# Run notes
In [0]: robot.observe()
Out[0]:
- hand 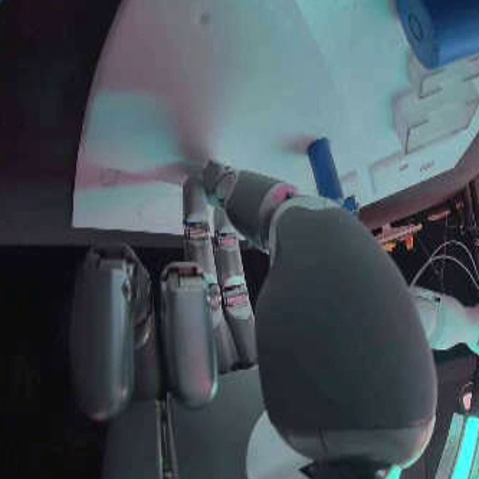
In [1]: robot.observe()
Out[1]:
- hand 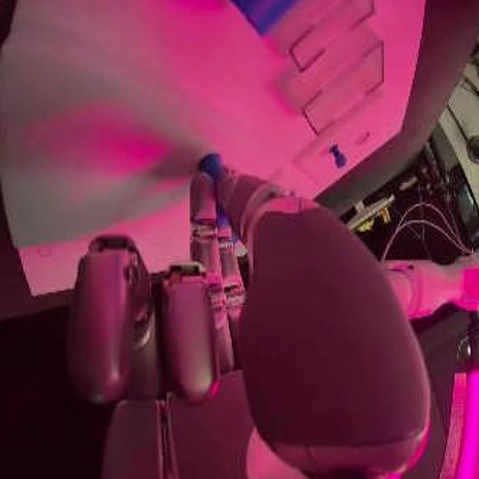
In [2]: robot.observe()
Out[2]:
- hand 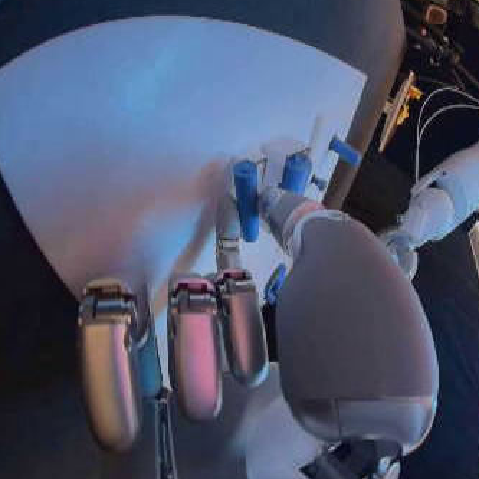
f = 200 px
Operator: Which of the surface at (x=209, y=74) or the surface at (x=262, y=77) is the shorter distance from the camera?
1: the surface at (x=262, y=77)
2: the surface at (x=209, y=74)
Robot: 2
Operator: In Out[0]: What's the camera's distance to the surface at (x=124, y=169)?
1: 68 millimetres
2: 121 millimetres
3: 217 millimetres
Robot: 2
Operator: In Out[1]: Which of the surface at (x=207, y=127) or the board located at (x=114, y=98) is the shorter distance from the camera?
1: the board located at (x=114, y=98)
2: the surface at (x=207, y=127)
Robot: 1
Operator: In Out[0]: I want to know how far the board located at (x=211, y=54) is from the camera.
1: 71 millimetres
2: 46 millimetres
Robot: 1
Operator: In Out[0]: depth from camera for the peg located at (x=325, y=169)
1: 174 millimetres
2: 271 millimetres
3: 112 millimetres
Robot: 3
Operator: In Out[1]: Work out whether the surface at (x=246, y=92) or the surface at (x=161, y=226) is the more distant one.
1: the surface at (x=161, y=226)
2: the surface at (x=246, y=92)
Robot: 1
